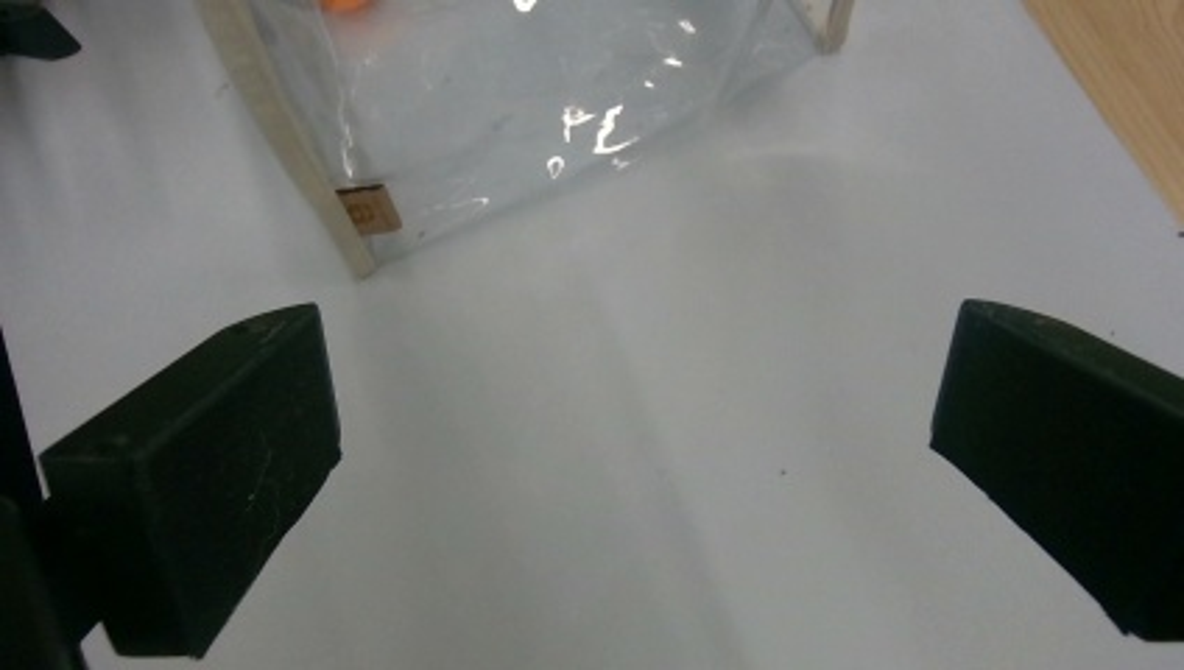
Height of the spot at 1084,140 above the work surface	0.0cm.
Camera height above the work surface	25.8cm.
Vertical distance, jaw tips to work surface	14.5cm.
